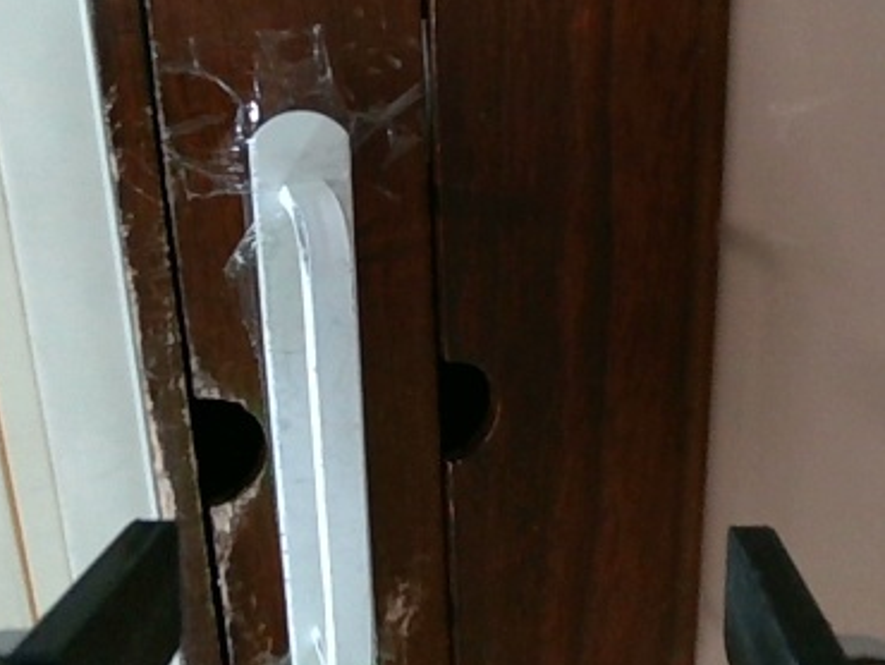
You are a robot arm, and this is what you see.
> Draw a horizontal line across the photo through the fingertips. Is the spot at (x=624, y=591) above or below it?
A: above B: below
B
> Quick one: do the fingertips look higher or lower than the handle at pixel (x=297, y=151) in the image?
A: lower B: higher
A
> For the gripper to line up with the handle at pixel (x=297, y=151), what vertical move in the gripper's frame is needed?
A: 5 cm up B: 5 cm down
A
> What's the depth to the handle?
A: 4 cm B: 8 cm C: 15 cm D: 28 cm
D
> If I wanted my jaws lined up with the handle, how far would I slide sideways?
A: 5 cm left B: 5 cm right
A
